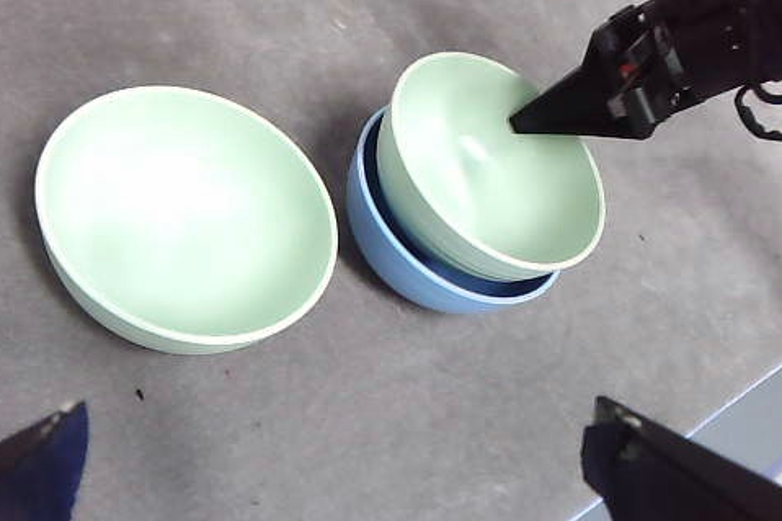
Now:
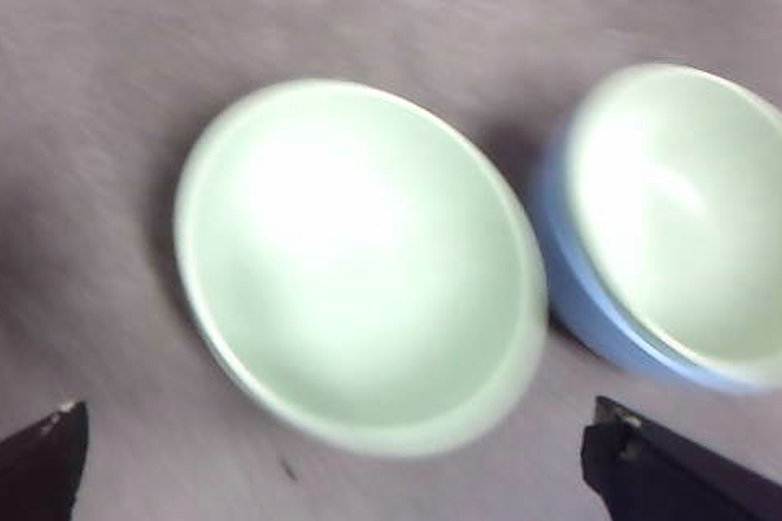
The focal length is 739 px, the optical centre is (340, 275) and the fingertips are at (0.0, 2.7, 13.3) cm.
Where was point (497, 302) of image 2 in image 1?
[313, 251]
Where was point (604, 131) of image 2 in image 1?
[409, 112]
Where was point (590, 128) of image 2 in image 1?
[396, 110]
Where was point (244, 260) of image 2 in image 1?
[96, 226]
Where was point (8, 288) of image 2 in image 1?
out of view
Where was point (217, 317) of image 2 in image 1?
[77, 264]
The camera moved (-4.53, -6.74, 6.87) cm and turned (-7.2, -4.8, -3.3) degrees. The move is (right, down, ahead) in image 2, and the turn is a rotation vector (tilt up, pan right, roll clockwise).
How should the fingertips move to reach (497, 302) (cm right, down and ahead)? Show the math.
Same point in image 1: (313, 251)
Lens distortion: small
Without the rotation = (313, 251) rotated by (7.2, 4.8, 3.3) degrees = (379, 157)
Shift in y = 157 - 302 = -145 px
Pixels from centre = 157 - 275 = -118 px
Depth = (focal length * move down - pixels from centre * move ahead) / shift = (739 * (-6.74) - (-118) * 6.87) / (-145) = (-4980.86 - (-810.66)) / (-145) = -4170.2 / (-145) = 28.8 cm
Right of the camera = (x - centre x) * depth / focal length = (497 - 340) * 28.8 / 739 = 6.1 cm
Down from the camera = (y - centre y) * depth / focal length = (302 - 275) * 28.8 / 739 = 1.1 cm
Offset = (right, down, depth) - fingertips = (6.1, 1.1, 28.8) - (0.0, 2.7, 13.3) = (6.1, -1.6, 15.5) cm
Would closing now pinch that exact spot? no
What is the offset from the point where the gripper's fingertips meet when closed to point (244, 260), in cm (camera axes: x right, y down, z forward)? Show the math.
Same point in image 1: (96, 226)
Lens distortion: small
Without the rotation = (96, 226) rotated by (7.2, 4.8, 3.3) degrees = (165, 122)
Shift in y = 122 - 260 = -138 px
Pixels from centre = 122 - 275 = -153 px
Depth = (focal length * move down - pixels from centre * move ahead) / shift = (739 * (-6.74) - (-153) * 6.87) / (-138) = (-4980.86 - (-1051.11)) / (-138) = -3929.75 / (-138) = 28.5 cm
Right of the camera = (x - centre x) * depth / focal length = (244 - 340) * 28.5 / 739 = -3.7 cm
Down from the camera = (y - centre y) * depth / focal length = (260 - 275) * 28.5 / 739 = -0.6 cm
Offset = (right, down, depth) - fingertips = (-3.7, -0.6, 28.5) - (0.0, 2.7, 13.3) = (-3.7, -3.3, 15.2) cm
Would closing now pinch that exact spot? no
